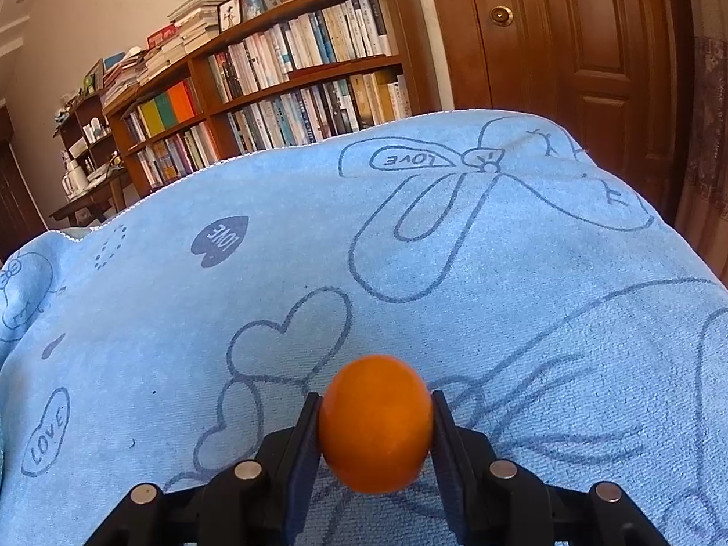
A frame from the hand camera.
(1) In a y-up frame laid over the photo, is the y component of the offset vector from the bookshelf at <412, 60> toward the orange fruit at <377, 408> negative or positive?
(A) positive
(B) negative
Solution: (B)
(2) If a printer prints this photo starting from its bottom edge, which of the orange fruit at <377, 408> or the bookshelf at <412, 60> gets printed first?
(A) the orange fruit
(B) the bookshelf
Solution: (A)
(3) Suppose you list the objects from nearest to farthest relative to the camera. Is the orange fruit at <377, 408> listed earlier than the bookshelf at <412, 60>?
(A) yes
(B) no
Solution: (A)
